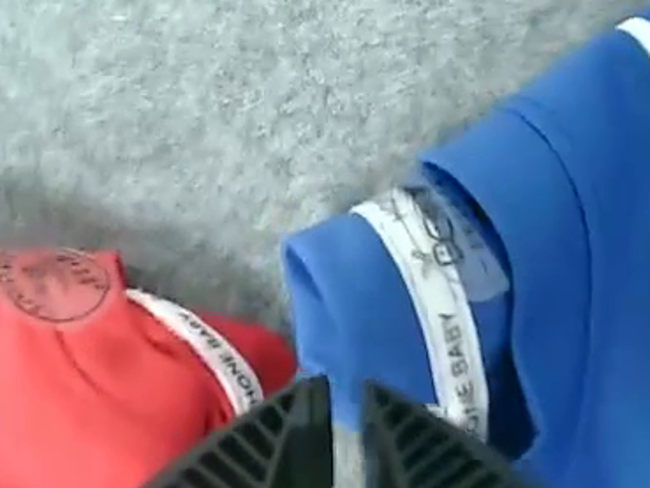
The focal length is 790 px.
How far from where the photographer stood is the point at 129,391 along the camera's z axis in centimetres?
16.2

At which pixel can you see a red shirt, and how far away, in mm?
[11, 369], 169 mm

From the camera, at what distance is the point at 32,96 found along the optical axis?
0.765 feet

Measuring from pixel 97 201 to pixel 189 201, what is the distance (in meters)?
0.027

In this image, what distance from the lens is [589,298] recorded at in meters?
0.164

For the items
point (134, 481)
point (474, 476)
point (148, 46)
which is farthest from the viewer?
point (148, 46)

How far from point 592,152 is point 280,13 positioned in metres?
0.092

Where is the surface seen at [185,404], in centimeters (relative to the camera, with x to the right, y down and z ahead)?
(-2.8, 3.2, 16.1)

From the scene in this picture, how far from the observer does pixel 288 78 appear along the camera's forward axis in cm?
20.9

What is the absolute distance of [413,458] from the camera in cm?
10.9

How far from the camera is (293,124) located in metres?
0.206

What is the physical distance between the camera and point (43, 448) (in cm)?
15.9

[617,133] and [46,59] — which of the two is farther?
[46,59]

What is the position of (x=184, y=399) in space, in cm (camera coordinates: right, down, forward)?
(-2.8, 3.1, 16.2)

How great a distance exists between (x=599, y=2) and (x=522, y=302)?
0.256 feet

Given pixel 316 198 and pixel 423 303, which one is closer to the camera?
pixel 423 303

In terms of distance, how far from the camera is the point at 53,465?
0.157 m

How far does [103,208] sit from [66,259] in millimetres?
31
